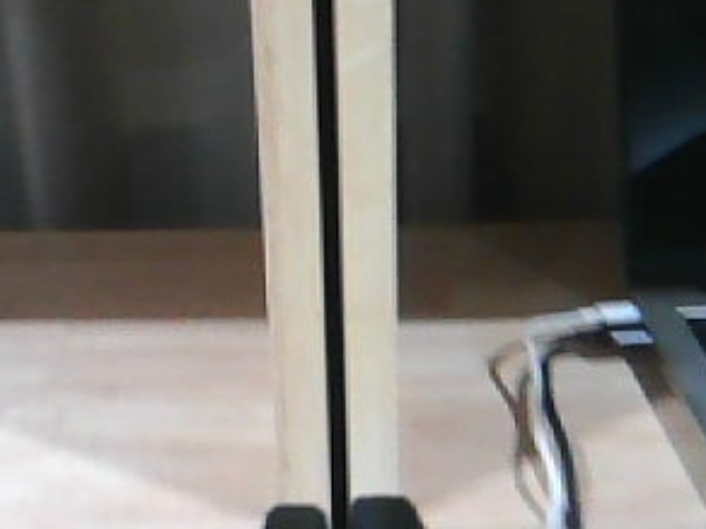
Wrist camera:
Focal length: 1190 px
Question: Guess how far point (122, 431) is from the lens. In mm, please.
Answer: It's roughly 498 mm from the lens.

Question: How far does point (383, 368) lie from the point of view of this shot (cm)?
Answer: Estimated at 40.7 cm.

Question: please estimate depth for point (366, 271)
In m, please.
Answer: Point (366, 271) sits about 0.390 m away.

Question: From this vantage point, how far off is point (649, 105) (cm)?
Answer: It's about 58.6 cm away.

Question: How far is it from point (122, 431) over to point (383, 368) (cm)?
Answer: 14.4 cm

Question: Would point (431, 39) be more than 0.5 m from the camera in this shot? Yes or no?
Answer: Yes

